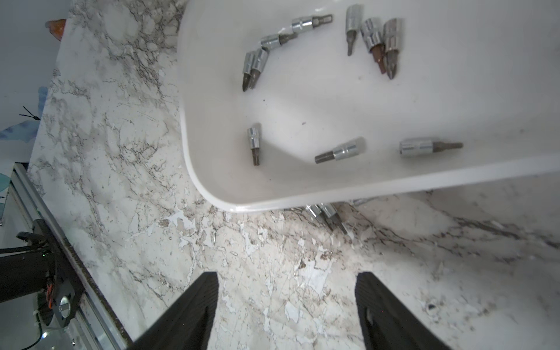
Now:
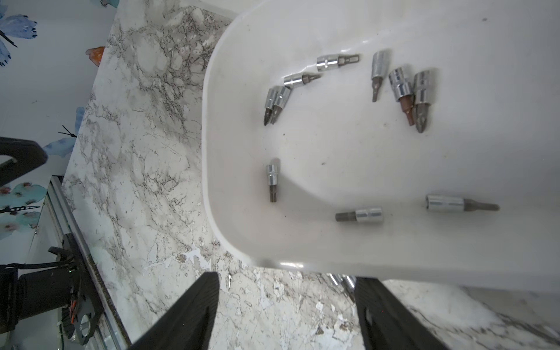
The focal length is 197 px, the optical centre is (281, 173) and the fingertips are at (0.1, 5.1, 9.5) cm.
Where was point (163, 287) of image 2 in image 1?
[147, 254]
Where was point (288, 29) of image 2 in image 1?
out of view
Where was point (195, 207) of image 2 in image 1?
[176, 170]
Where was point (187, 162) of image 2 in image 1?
[166, 127]
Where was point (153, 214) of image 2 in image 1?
[132, 185]
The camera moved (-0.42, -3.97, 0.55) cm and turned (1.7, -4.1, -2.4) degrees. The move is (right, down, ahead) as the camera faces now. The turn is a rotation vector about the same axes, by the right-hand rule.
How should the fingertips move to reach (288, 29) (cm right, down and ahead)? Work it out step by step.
Same point in image 1: out of view, so can't triangulate
Depth by eye ≈ 14.2 cm
Right of the camera ≈ 0.5 cm
Down from the camera ≈ -9.7 cm
From the fingertips = (right, down, depth) - fingertips = (0.5, -9.7, 14.2) - (0.1, 5.1, 9.5) = (0.4, -14.8, 4.7) cm
Between the fingers? no
